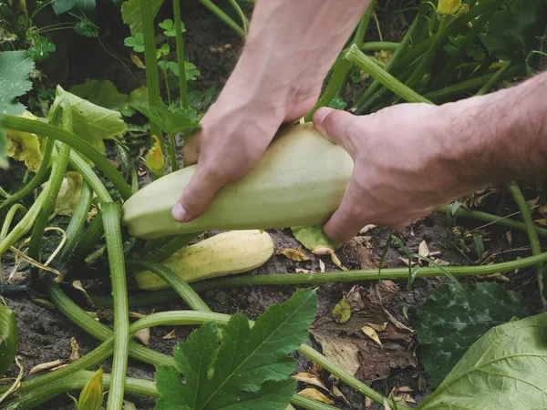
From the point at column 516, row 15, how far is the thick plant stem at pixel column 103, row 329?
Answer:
~57.2 centimeters.
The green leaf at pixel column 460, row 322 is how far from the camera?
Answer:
~92.4 centimeters.
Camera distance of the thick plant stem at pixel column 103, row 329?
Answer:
~84.0 centimeters.
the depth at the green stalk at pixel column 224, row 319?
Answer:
~78.6 centimeters.
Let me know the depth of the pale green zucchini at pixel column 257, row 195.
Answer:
~79.7 centimeters.
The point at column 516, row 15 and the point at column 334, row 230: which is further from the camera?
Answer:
The point at column 516, row 15.
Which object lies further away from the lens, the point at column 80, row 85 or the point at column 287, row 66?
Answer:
The point at column 80, row 85.
